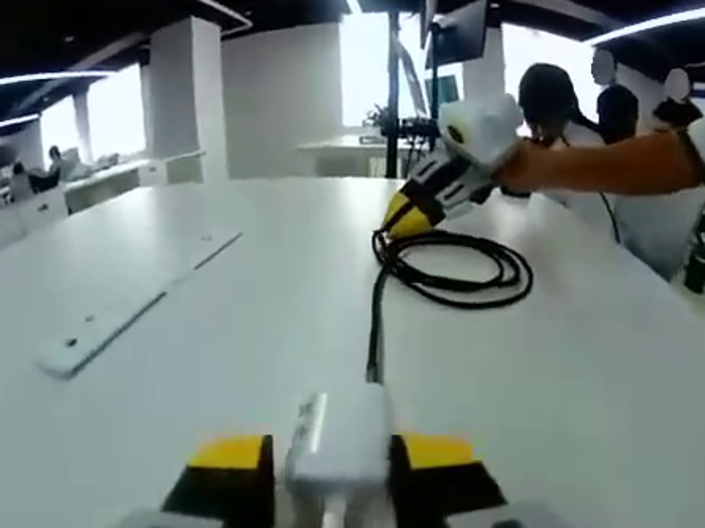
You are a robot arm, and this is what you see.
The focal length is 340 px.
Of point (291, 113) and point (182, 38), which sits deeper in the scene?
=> Point (291, 113)
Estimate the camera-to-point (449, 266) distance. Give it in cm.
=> Roughly 33.8 cm
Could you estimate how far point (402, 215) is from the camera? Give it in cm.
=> Roughly 37.2 cm
